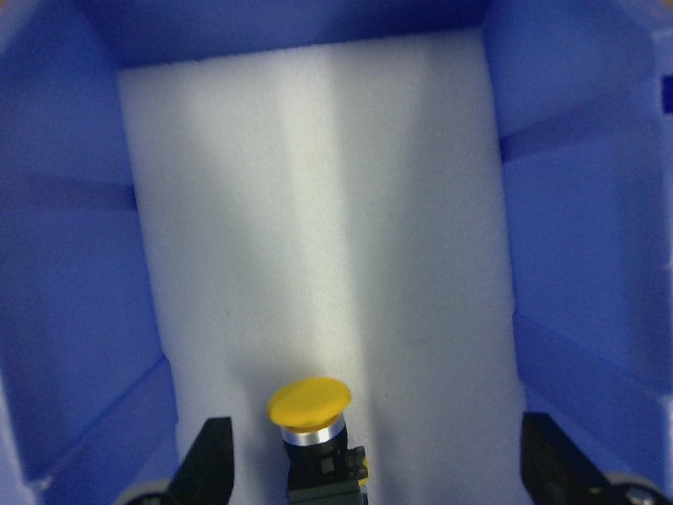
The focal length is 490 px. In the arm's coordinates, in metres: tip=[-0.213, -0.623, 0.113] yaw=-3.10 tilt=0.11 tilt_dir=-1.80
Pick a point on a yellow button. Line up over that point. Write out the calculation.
Yellow button: at (308, 405)
Going straight down, the gripper lands at: (359, 370)
Offset right in the image: about -0.024 m
Offset up in the image: about -0.009 m
Image right, in the arm's axes = (cos(yaw), sin(yaw)) = (cos(-3.10), sin(-3.10)) = (-0.999, -0.042)
Image up, in the arm's axes = (-sin(yaw), cos(yaw)) = (0.042, -0.999)
Move = offset right * image right + offset up * image up = -0.024 * (-0.999, -0.042) + (-0.009) * (0.042, -0.999) = (0.024, 0.010) m
Target = tip + move = (-0.213, -0.623) + (0.024, 0.010) = (-0.189, -0.613) m
Length of the move = sqrt(0.024^2 + 0.010^2) = 0.026 m
Lined up already (within 0.02 m)? 0.026 >= 0.02, so no
